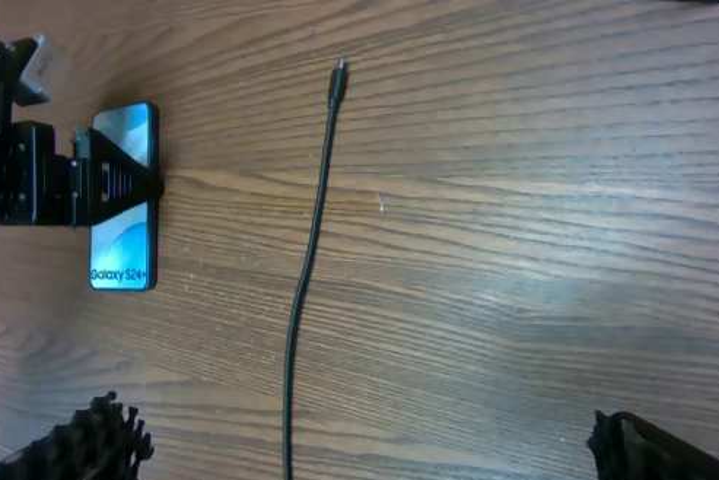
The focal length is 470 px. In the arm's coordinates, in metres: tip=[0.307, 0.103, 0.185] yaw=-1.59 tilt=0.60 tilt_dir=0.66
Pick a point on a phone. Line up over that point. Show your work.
Phone: pixel (124, 235)
Where the gripper would land: (507, 328)
Error right in the image ≈ -0.309 m
Error up in the image ≈ 0.062 m
Image right, in the arm's axes = (cos(yaw), sin(yaw)) = (cos(-1.59), sin(-1.59)) = (-0.019, -1.000)
Image up, in the arm's axes = (-sin(yaw), cos(yaw)) = (1.000, -0.019)
Move = error right × image right + error up × image up = -0.309 × (-0.019, -1.000) + 0.062 × (1.000, -0.019) = (0.068, 0.308) m
New position = tip + move = (0.307, 0.103) + (0.068, 0.308) = (0.375, 0.411) m
Distance to move = √(0.068² + 0.308²) = 0.315 m
Lined up already (within 0.02 m)? 0.315 ≥ 0.02, so no
